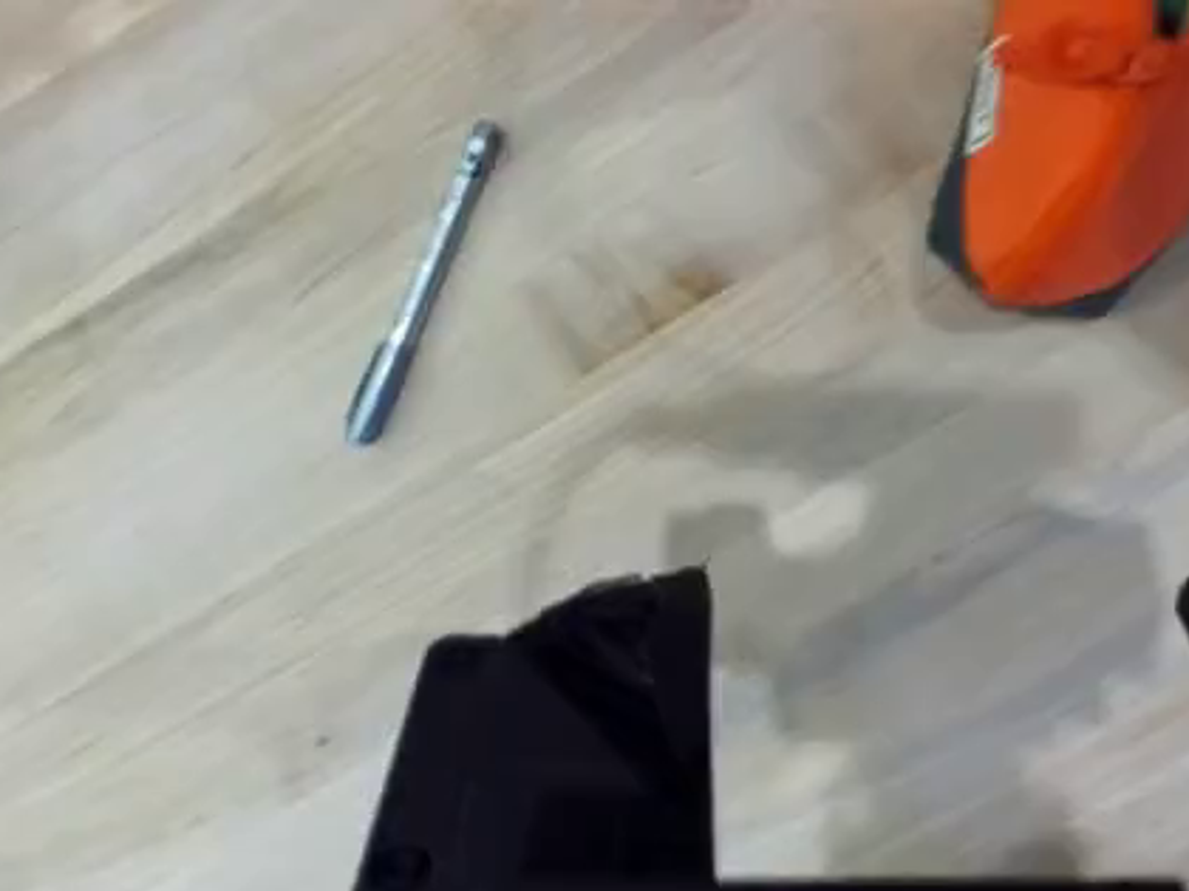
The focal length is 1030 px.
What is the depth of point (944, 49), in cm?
41.1
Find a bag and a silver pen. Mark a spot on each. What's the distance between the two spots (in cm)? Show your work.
Bag: at (1125, 128), depth ≈ 32.4 cm
Silver pen: at (423, 278), depth ≈ 42.7 cm
Gap in the image plane ≈ 25.0 cm
Depth gap = 42.7 - 32.4 = 10.3 cm
Distance = √(gap in the image plane² + depth gap²) = √(25.0² + 10.3²) = 27.0 cm
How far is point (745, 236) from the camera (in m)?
0.42
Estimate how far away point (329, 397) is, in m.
0.44
